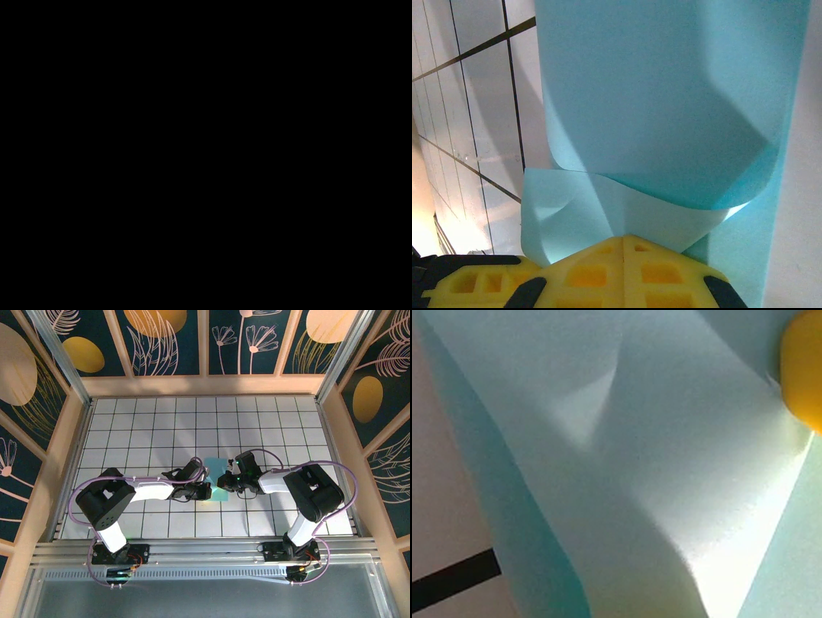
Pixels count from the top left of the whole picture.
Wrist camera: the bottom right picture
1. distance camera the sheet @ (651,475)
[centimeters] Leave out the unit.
9.0
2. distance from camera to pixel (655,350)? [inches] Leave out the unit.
3.4
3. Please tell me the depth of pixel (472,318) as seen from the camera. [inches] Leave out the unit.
3.1
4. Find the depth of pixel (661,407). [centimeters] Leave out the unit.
8.9
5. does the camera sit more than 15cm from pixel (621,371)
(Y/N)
N.
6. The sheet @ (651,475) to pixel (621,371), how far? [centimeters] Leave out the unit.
1.6
